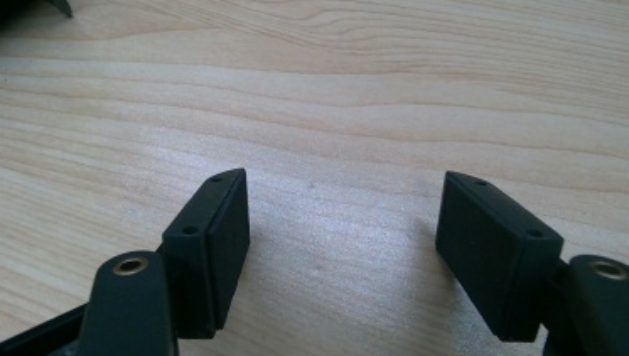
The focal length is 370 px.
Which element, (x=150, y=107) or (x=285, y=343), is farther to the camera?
(x=150, y=107)

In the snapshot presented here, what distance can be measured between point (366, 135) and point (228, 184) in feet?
0.189

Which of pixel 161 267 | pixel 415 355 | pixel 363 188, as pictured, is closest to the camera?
pixel 161 267

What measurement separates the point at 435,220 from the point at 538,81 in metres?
0.075

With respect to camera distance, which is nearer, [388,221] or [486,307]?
[486,307]

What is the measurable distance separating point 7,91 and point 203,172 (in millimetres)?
85

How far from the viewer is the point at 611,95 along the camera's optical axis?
0.443ft

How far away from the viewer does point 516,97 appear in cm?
13.5

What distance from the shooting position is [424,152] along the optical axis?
12.1 cm

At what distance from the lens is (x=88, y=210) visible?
0.363ft

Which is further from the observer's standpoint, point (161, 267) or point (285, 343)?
point (285, 343)

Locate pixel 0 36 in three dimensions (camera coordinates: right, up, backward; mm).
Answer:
(-128, 58, -150)

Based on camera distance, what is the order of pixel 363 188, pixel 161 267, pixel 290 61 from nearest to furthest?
pixel 161 267
pixel 363 188
pixel 290 61

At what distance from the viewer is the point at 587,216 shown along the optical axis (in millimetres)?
110

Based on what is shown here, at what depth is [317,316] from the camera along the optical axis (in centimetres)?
9.5

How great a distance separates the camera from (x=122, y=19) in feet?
0.512

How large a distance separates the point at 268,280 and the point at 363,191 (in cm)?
3.9

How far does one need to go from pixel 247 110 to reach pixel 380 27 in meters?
0.069

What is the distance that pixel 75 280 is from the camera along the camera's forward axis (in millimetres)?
100

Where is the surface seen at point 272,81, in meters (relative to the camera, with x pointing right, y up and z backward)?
(-0.016, 0.036, -0.138)

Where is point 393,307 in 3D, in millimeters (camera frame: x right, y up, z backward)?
(21, -34, -96)

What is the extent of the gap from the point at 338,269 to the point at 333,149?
0.040 m

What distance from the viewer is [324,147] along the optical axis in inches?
4.82
